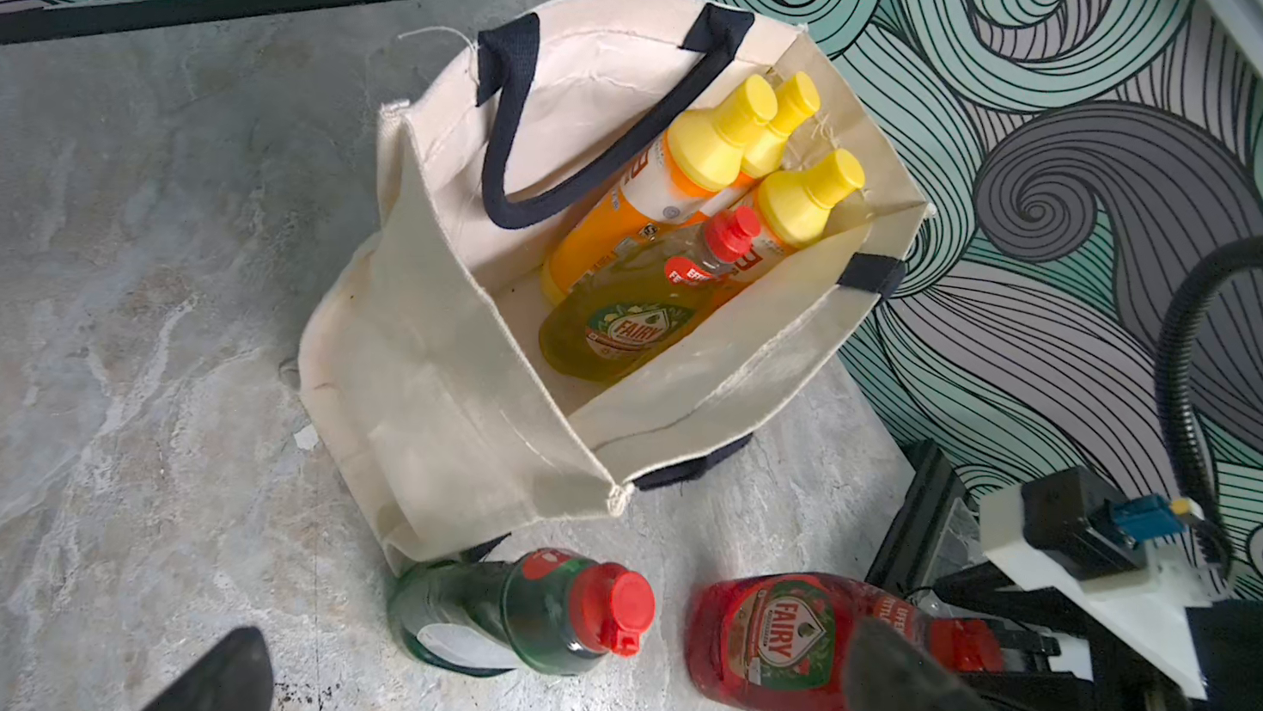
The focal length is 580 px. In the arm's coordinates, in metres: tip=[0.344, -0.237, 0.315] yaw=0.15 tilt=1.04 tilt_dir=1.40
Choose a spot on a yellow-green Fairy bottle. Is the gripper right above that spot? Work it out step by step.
Yellow-green Fairy bottle: pixel (622, 322)
Going straight down, the gripper lands at: (311, 646)
Error right in the image: about 0.173 m
Error up in the image: about 0.199 m
Image right, in the arm's axes = (cos(yaw), sin(yaw)) = (cos(0.15), sin(0.15)) = (0.989, 0.149)
Image up, in the arm's axes = (-sin(yaw), cos(yaw)) = (-0.149, 0.989)
Move = error right * image right + error up * image up = 0.173 * (0.989, 0.149) + 0.199 * (-0.149, 0.989) = (0.141, 0.223) m
Target = tip + move = (0.344, -0.237) + (0.141, 0.223) = (0.485, -0.014) m
Length of the move = sqrt(0.141^2 + 0.223^2) = 0.264 m
Lined up (within 0.02 m)? 0.264 >= 0.02, so no
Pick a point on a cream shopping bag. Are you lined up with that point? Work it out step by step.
Cream shopping bag: pixel (458, 342)
Going straight down, the gripper lands at: (311, 646)
Error right in the image: about 0.006 m
Error up in the image: about 0.090 m
Image right, in the arm's axes = (cos(yaw), sin(yaw)) = (cos(0.15), sin(0.15)) = (0.989, 0.149)
Image up, in the arm's axes = (-sin(yaw), cos(yaw)) = (-0.149, 0.989)
Move = error right * image right + error up * image up = 0.006 * (0.989, 0.149) + 0.090 * (-0.149, 0.989) = (-0.007, 0.090) m
Target = tip + move = (0.344, -0.237) + (-0.007, 0.090) = (0.337, -0.147) m
Length of the move = sqrt((-0.007)^2 + 0.090^2) = 0.090 m
Lined up (within 0.02 m)? 0.090 >= 0.02, so no
